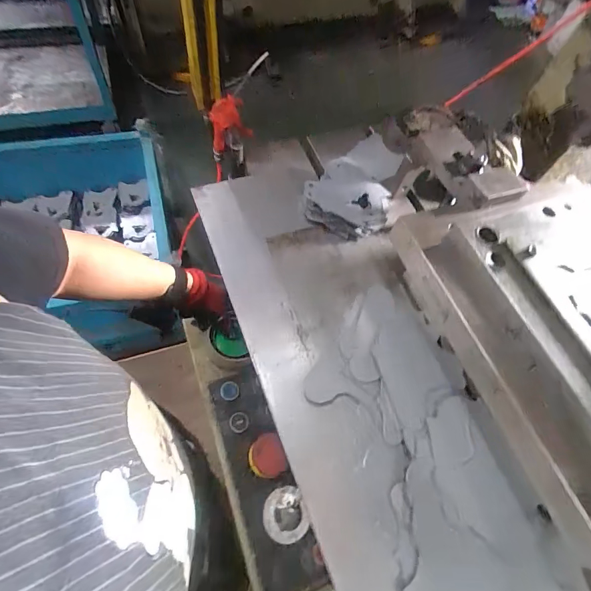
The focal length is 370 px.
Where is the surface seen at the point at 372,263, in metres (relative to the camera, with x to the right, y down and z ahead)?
(0.136, -0.057, 0.662)

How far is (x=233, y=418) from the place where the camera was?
1.918 ft

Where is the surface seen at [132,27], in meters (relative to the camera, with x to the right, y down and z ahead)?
(-0.943, -1.554, 2.061)

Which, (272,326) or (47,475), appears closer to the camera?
(47,475)

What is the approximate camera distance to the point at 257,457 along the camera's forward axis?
566 millimetres

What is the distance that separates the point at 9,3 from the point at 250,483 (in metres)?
2.759

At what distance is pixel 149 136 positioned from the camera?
1407mm

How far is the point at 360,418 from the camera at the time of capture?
529 mm

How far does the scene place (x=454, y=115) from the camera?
0.830 metres

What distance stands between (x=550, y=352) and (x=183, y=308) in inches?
18.98

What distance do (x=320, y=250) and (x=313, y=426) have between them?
302 millimetres

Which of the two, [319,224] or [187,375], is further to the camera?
[187,375]

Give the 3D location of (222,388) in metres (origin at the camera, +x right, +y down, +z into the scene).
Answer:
(-0.118, 0.149, 0.599)

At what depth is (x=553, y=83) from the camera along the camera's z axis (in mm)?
786

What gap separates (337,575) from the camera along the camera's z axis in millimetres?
472

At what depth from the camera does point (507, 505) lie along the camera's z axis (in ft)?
1.580

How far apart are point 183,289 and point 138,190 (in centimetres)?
116.9

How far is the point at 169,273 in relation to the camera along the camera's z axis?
51.5cm

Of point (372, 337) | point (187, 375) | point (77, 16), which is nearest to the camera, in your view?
point (372, 337)

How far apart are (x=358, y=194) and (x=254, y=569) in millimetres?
603

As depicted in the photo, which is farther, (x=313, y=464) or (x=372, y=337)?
(x=372, y=337)

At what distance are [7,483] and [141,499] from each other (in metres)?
0.087

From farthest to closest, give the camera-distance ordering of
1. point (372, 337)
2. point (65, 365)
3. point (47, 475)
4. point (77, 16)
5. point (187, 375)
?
1. point (77, 16)
2. point (187, 375)
3. point (372, 337)
4. point (65, 365)
5. point (47, 475)
